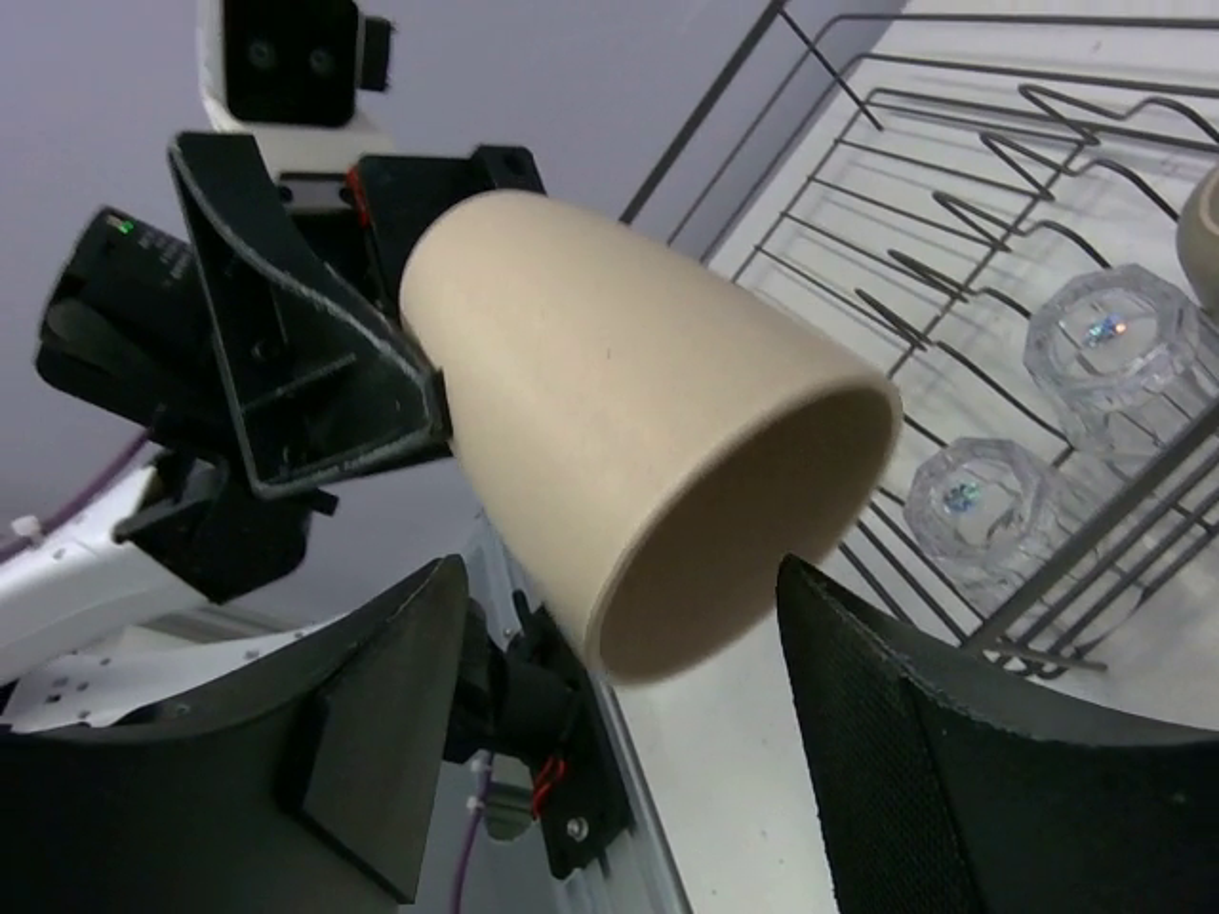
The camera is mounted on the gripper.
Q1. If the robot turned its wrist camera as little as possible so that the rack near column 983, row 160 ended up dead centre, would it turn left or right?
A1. right

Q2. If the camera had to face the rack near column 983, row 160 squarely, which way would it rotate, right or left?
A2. right

